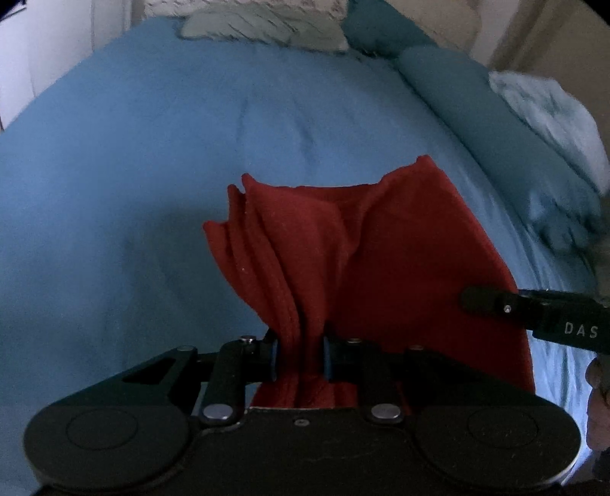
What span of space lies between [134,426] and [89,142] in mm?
475

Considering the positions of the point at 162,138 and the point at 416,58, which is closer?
the point at 162,138

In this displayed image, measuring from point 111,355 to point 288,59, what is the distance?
34.98 inches

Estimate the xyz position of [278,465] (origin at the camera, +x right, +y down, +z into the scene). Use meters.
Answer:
(-0.005, 0.039, 0.046)

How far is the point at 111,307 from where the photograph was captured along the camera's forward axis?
0.224 meters

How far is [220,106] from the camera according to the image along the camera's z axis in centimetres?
45.3

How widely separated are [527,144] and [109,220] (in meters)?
0.817

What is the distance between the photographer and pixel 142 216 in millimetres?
286

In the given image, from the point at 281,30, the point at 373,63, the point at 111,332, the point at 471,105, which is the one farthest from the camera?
the point at 373,63

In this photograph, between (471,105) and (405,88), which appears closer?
(471,105)

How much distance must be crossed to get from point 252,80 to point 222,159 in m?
0.339

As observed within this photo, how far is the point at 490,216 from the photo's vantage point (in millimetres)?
482

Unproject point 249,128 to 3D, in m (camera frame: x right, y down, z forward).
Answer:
(-0.093, -0.234, 0.432)

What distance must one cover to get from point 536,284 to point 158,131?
2.395 ft

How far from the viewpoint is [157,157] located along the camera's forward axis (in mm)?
343

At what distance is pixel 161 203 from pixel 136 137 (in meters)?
0.168

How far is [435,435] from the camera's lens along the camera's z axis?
50 millimetres

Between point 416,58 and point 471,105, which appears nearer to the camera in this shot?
point 471,105

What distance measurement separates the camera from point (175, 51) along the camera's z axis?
0.590m

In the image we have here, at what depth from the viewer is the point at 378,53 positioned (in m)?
1.019

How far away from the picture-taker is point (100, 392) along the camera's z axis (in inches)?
2.30

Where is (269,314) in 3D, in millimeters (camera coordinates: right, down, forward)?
(-17, 23, 139)

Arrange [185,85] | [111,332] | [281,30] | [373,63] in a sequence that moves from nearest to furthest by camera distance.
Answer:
1. [111,332]
2. [185,85]
3. [281,30]
4. [373,63]
